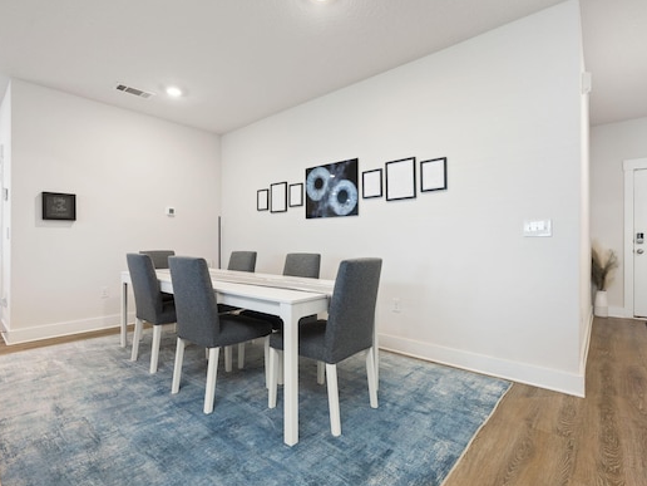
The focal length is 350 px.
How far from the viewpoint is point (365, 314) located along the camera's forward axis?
6.63 feet

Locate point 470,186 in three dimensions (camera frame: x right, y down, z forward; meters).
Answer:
(1.16, -0.45, 2.83)

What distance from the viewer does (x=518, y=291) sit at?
2610 millimetres

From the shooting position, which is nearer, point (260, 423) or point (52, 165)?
point (260, 423)

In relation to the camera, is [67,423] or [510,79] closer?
[67,423]

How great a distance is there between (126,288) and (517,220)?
135 inches

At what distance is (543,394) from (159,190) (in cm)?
448

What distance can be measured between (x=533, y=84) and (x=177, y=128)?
4.08 m

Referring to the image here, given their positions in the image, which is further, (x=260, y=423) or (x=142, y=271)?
(x=142, y=271)

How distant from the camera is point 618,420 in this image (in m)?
2.06

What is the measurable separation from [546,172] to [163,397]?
299 cm

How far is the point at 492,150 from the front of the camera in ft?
8.93

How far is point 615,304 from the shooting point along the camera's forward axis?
4.91 meters

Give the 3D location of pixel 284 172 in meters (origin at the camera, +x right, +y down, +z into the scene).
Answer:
(-0.49, -0.86, 4.26)

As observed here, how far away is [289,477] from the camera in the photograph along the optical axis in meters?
1.49

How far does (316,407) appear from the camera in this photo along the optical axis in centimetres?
211

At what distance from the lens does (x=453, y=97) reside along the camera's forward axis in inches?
115

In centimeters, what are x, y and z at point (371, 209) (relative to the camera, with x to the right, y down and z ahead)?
(46, -33, 343)

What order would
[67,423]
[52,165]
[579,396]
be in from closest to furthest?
[67,423]
[579,396]
[52,165]

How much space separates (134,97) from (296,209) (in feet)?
7.18

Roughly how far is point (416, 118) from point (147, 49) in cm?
238

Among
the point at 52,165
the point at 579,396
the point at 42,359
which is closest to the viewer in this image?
the point at 579,396

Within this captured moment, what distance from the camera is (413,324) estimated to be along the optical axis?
3.13m
